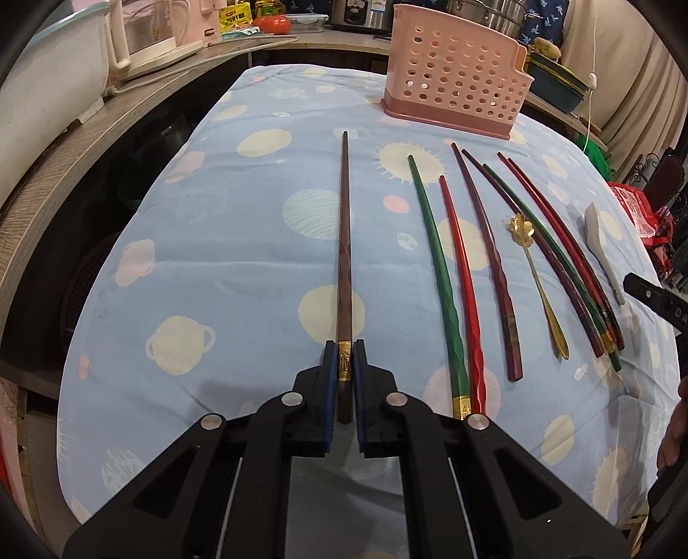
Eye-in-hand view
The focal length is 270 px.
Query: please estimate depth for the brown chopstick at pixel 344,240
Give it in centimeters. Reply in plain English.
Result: From the lens, the brown chopstick at pixel 344,240 is about 16 cm away.
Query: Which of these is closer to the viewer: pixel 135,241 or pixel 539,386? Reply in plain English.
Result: Of pixel 135,241 and pixel 539,386, the shallower in depth is pixel 539,386.
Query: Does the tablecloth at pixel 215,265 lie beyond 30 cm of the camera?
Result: No.
